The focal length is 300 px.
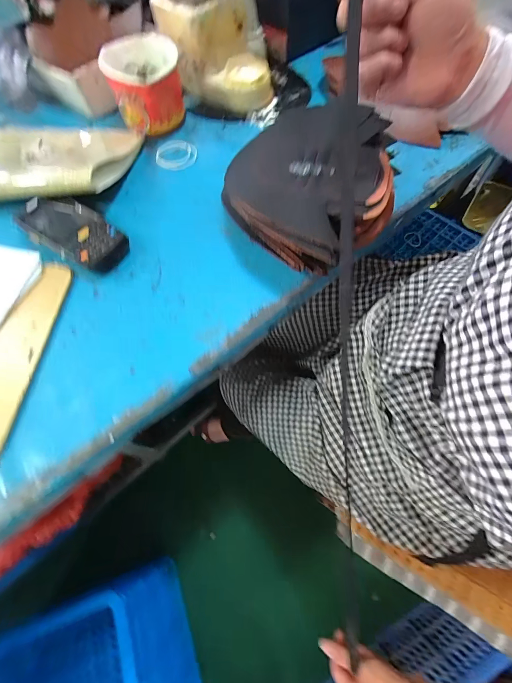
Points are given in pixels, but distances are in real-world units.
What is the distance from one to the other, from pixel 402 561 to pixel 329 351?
12.55 inches

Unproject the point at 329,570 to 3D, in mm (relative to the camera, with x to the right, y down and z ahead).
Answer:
(207, 644, 837)

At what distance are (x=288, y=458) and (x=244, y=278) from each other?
304mm

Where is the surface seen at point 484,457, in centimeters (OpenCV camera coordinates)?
(14.9, 7.6, 19.4)

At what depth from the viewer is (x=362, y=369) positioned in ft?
1.319

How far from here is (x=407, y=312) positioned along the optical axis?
0.369 metres

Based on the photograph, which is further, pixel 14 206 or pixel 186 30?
pixel 186 30

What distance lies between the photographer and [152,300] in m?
0.356

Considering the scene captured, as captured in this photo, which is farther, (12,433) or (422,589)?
(422,589)

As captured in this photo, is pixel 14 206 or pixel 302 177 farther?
pixel 14 206

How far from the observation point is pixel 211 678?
751 mm

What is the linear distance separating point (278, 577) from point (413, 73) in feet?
3.573

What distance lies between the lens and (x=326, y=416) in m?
0.431

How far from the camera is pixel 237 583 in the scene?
86.0 cm

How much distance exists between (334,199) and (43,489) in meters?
0.399

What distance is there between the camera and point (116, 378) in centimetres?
31.4

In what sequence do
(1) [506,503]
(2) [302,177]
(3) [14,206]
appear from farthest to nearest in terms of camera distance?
(3) [14,206]
(2) [302,177]
(1) [506,503]

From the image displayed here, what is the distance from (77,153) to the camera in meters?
0.450

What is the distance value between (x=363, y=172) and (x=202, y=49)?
0.406 meters

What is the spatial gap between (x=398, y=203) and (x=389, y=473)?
0.344m

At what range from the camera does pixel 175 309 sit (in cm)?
35.3

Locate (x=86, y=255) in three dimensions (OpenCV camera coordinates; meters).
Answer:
(-0.201, -0.102, 0.352)

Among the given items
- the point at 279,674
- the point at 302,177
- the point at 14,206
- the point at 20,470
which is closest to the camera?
the point at 20,470
